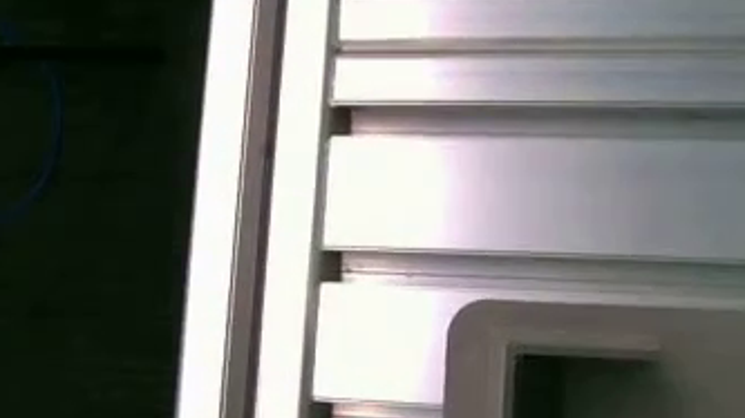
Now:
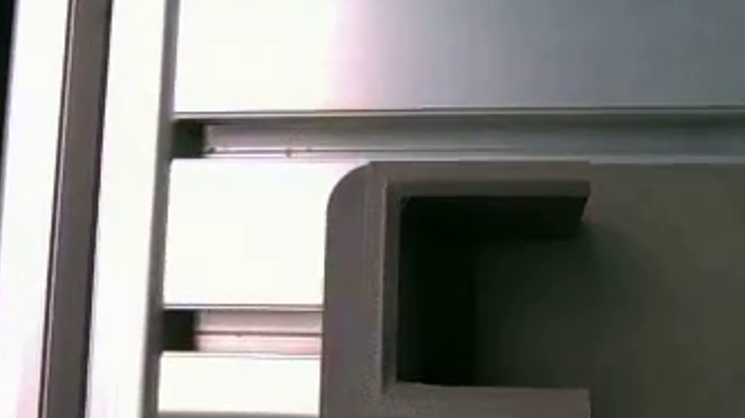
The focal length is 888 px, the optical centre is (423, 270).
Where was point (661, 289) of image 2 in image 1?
[707, 407]
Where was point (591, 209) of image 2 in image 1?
[654, 341]
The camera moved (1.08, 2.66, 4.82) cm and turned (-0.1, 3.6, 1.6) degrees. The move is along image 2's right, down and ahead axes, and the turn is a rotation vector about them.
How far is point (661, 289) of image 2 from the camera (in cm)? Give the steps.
Same point in image 1: (707, 407)
Lens distortion: small
Corrected for the turn = (707, 407) rotated by (0.1, -3.6, -1.6) degrees = (650, 396)
Disparity in y = 396 - 289 = 107 px
Pixels from centre = 396 - 270 = 126 px
Depth = (focal length · move down - pixels from centre · move ahead) / disparity = (888 · 2.66 - 126 · 4.82) / 107 = (2362.08 - 607.32) / 107 = 1754.76 / 107 = 16.4 cm
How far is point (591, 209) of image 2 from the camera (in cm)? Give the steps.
Same point in image 1: (654, 341)
Lens distortion: small
Corrected for the turn = (654, 341) rotated by (0.1, -3.6, -1.6) degrees = (597, 333)
Disparity in y = 333 - 209 = 124 px
Pixels from centre = 333 - 270 = 63 px
Depth = (focal length · move down - pixels from centre · move ahead) / disparity = (888 · 2.66 - 63 · 4.82) / 124 = (2362.08 - 303.66) / 124 = 2058.42 / 124 = 16.6 cm
